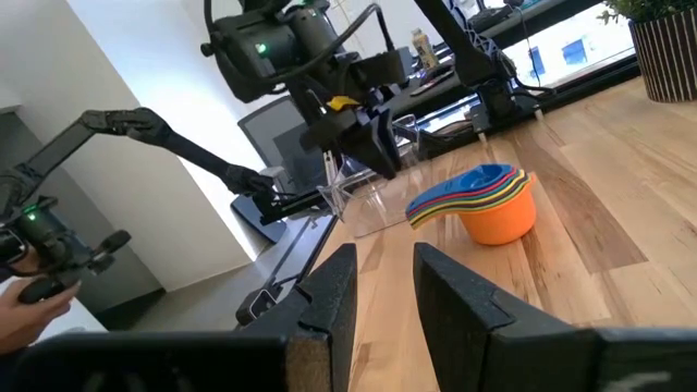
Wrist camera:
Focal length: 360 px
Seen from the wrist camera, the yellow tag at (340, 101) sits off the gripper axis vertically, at 2 cm up.
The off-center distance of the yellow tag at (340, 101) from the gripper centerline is 3 cm left.
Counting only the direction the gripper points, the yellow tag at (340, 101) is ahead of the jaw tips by 28 cm.
